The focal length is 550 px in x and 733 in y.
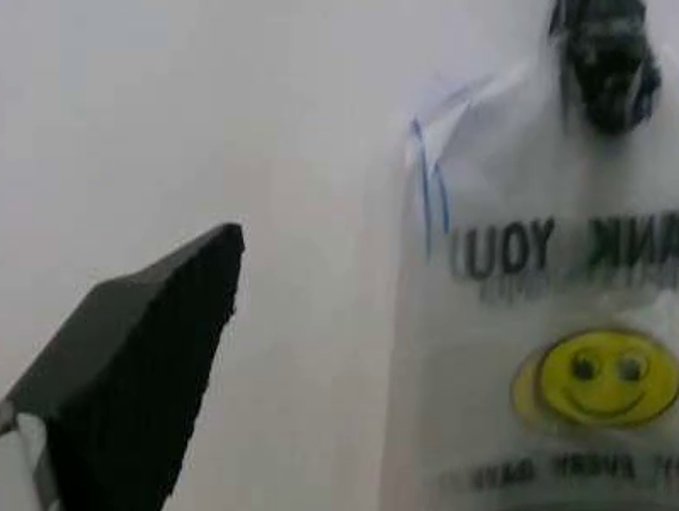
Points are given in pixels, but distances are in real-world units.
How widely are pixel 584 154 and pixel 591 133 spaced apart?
1.3 centimetres

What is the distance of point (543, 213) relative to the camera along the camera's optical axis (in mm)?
408

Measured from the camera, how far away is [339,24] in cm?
40.6

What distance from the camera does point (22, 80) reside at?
39.4cm

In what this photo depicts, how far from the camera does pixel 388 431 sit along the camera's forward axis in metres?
0.39

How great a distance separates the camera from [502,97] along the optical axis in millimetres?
394

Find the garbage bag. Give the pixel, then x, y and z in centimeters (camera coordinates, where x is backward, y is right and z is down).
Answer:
(601, 394), at (-42.1, 21.1, 8.4)

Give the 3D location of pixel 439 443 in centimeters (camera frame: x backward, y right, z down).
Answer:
(-40.5, 7.6, 10.5)

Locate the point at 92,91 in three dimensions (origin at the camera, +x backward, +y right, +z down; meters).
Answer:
(-0.399, -0.167, -0.085)

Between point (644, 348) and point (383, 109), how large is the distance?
25.0 cm

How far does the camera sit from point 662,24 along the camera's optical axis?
16.77 inches

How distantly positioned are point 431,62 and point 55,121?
266 mm

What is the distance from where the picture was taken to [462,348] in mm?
398

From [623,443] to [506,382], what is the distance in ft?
0.35

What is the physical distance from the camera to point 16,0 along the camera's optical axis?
38.6 cm
